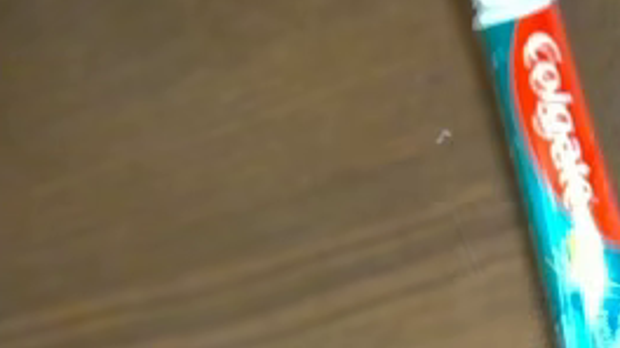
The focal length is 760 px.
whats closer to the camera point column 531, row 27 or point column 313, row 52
point column 531, row 27

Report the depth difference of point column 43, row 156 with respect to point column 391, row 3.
~4.0 centimetres

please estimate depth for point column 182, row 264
~25.4 centimetres

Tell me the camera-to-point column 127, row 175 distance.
~25.2 centimetres

